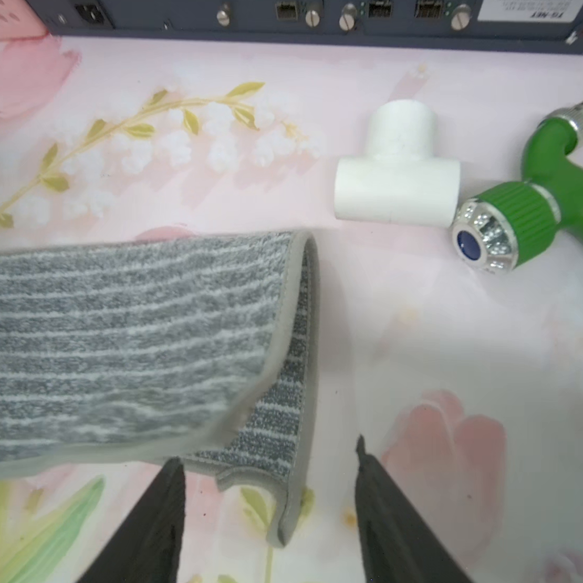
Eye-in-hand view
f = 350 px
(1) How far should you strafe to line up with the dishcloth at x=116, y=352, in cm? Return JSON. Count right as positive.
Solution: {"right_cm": -9.4}
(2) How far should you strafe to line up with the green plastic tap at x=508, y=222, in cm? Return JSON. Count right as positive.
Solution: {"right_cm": 10.7}
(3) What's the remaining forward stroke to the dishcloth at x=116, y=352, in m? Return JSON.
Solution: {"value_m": 0.112}
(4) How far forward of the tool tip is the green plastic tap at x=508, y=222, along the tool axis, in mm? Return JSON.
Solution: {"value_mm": 90}
